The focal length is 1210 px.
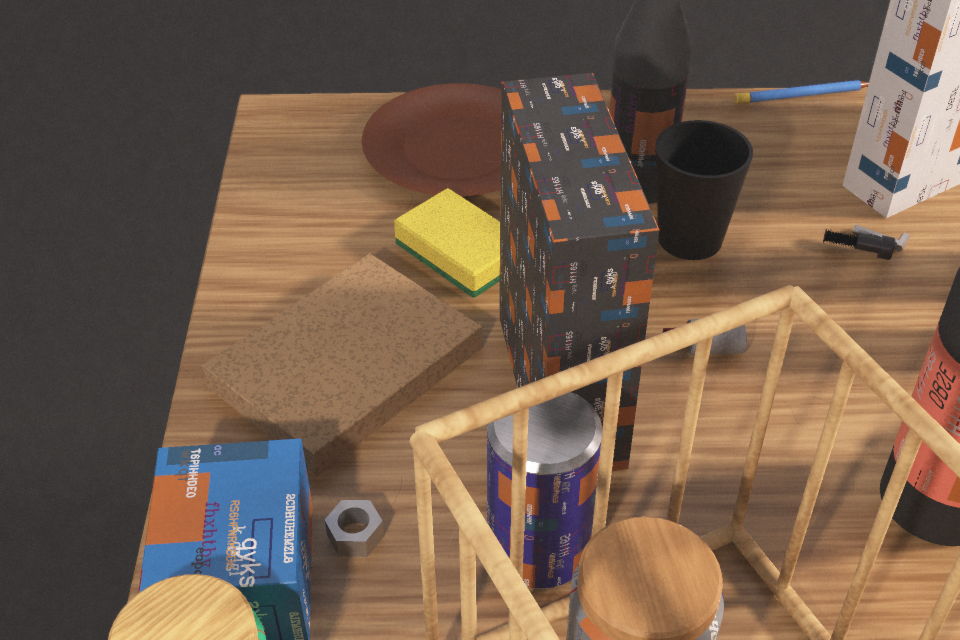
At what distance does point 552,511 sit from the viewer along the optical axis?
69.3 centimetres

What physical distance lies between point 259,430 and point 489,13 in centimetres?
231.3

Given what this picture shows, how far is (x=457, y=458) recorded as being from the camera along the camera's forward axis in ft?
2.72

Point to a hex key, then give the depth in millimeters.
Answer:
(874,234), 984 millimeters

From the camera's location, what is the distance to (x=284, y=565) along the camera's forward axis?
68.4 cm

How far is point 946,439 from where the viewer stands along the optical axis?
553 mm

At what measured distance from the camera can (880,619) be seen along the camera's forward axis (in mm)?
737

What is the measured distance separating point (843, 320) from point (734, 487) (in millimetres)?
192

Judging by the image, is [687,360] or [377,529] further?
[687,360]

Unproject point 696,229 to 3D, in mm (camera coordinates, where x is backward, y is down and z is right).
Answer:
(-945, -71, 169)

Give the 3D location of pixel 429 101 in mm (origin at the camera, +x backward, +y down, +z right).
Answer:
(-1115, -201, -47)

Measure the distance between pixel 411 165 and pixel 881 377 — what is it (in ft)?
1.84

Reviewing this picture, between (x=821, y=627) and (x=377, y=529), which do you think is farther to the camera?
(x=377, y=529)

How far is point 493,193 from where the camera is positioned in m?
1.03

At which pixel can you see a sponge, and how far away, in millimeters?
[453,241], 951 millimeters

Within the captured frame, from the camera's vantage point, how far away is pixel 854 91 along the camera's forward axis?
45.00 inches

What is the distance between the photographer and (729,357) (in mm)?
895

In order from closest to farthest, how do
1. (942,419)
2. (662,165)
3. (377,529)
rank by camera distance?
(942,419) → (377,529) → (662,165)

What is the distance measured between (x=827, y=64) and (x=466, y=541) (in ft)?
8.29
